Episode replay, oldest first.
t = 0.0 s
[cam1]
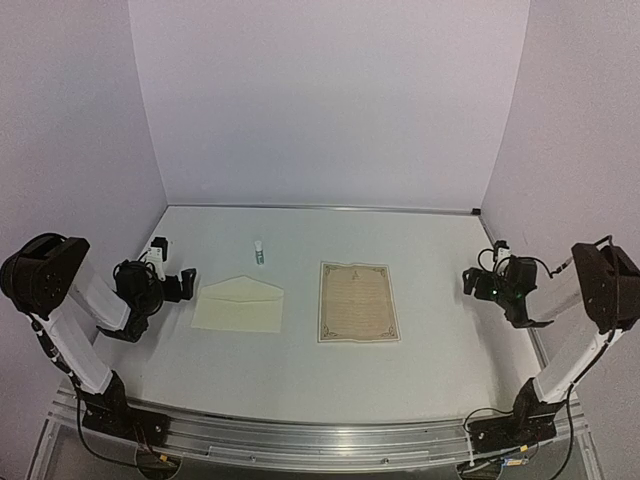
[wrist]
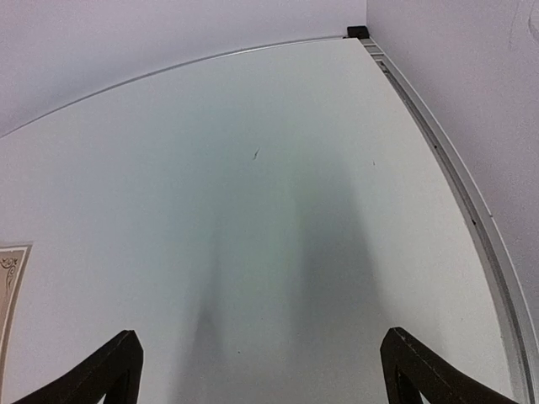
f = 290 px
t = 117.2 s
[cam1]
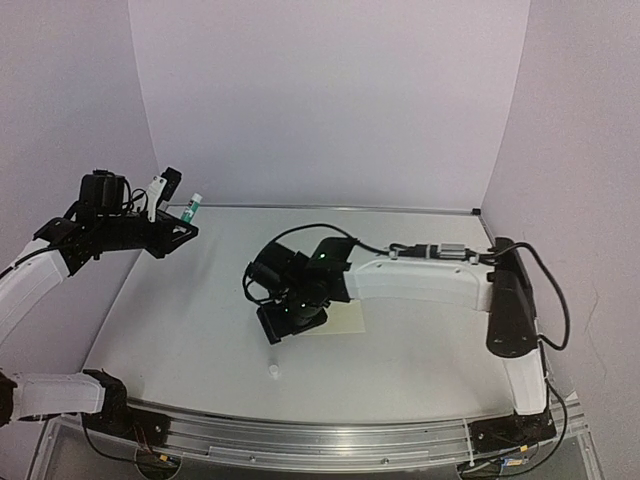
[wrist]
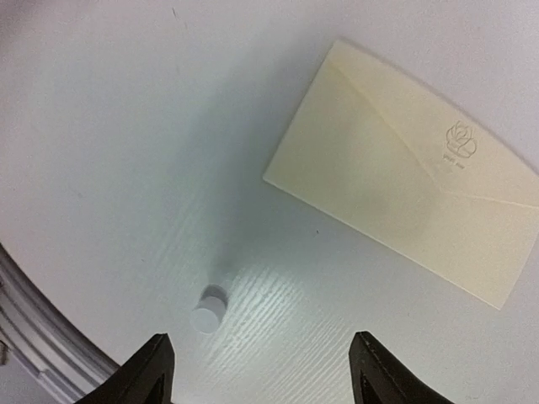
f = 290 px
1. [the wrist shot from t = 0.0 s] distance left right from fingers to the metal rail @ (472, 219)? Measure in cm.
Right: 14.3 cm.
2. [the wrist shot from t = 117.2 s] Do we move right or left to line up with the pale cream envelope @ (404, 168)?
Right.
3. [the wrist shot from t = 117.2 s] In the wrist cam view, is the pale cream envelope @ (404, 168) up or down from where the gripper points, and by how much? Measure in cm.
Up: 3.1 cm.
